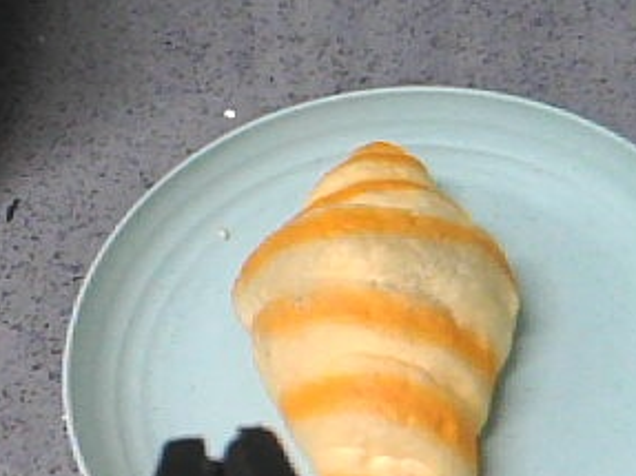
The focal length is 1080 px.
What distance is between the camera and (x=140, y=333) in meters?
0.354

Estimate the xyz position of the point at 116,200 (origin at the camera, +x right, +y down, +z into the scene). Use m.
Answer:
(-0.076, -0.014, 0.406)

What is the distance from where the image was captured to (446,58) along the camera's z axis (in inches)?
17.02

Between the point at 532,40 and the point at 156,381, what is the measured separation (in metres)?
0.203

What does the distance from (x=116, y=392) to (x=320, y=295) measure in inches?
3.07

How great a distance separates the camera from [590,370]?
1.070 feet

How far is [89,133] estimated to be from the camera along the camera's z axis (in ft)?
1.423

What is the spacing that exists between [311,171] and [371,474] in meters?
0.137

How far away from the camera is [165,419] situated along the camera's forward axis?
0.335 meters

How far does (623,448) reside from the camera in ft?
1.013

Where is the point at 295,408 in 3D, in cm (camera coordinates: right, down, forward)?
(-0.6, 4.7, 30.0)

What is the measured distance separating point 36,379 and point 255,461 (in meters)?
0.268

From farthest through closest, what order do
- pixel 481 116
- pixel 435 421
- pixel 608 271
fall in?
pixel 481 116 > pixel 608 271 > pixel 435 421

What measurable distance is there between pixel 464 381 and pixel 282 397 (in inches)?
2.01

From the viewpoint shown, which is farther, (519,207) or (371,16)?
(371,16)

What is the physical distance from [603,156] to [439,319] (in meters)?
0.095

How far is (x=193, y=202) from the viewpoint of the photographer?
377mm

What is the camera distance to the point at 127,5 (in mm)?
489

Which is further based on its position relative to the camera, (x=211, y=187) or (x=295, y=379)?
(x=211, y=187)

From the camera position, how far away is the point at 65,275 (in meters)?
0.385

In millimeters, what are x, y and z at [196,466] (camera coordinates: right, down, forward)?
(-12, 22, 103)

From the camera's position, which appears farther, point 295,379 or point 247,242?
point 247,242

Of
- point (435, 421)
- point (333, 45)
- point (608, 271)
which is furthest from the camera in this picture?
point (333, 45)
